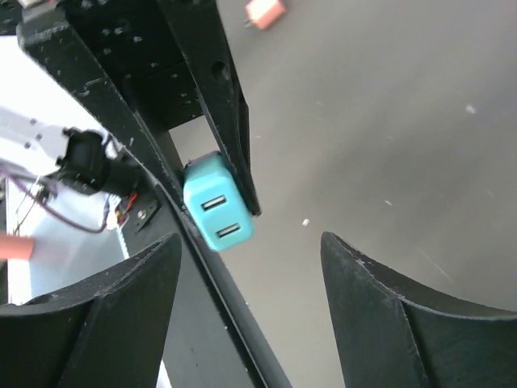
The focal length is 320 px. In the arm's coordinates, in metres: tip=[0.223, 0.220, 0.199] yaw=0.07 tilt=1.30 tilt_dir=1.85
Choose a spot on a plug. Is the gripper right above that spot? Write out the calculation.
Plug: pixel (214, 202)
Going straight down, the gripper lands at: (371, 276)
Error right in the image: about -0.016 m
Error up in the image: about 0.019 m
Image right, in the arm's axes = (cos(yaw), sin(yaw)) = (cos(0.07), sin(0.07)) = (0.998, 0.070)
Image up, in the arm's axes = (-sin(yaw), cos(yaw)) = (-0.070, 0.998)
Move = error right * image right + error up * image up = -0.016 * (0.998, 0.070) + 0.019 * (-0.070, 0.998) = (-0.017, 0.018) m
Target = tip + move = (0.223, 0.220) + (-0.017, 0.018) = (0.206, 0.238) m
Length of the move = sqrt((-0.017)^2 + 0.018^2) = 0.025 m
Lined up (within 0.02 m)? 0.025 >= 0.02, so no
